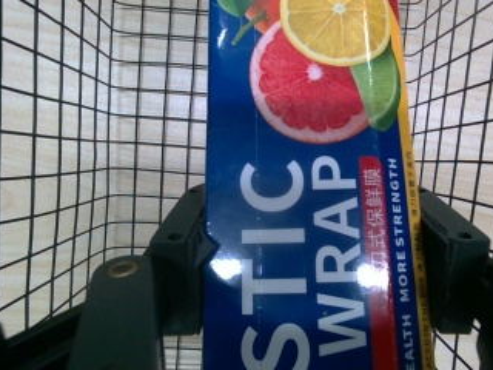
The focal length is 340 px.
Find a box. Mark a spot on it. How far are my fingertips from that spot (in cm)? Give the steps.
Where the fingertips would meet: at (301, 207), depth ≈ 11.4 cm
Box: at (316, 284), depth ≈ 6.4 cm
Forward = object depth - fingertip depth = 6.4 - 11.4 = -5.0 cm
Right of the fingertips ≈ -0.1 cm
Down from the fingertips ≈ 1.1 cm
Straight-line distance = √(forward² + right² + down²) = √((-5.0)² + (-0.1)² + 1.1²) = 5.1 cm
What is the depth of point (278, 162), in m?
0.07
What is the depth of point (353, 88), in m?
0.07
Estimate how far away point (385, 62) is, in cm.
7.0
